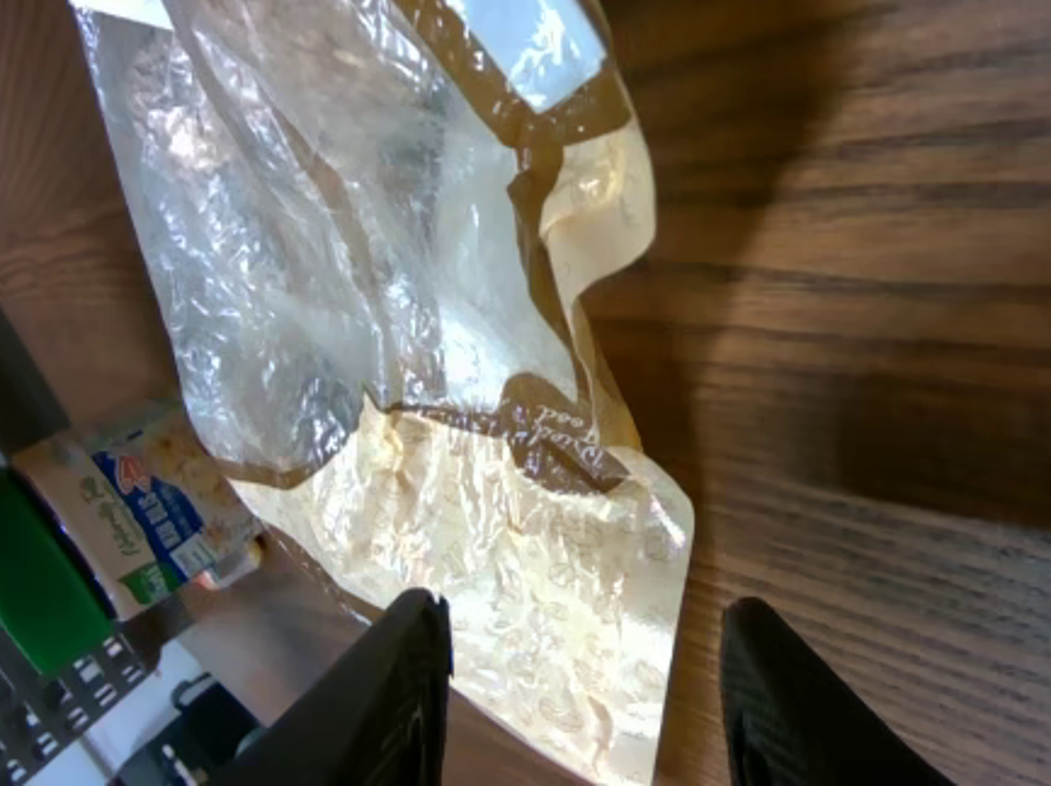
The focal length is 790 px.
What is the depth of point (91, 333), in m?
0.373
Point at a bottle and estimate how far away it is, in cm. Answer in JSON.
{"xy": [105, 520], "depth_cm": 24.8}
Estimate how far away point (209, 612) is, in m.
0.539
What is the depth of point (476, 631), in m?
0.140
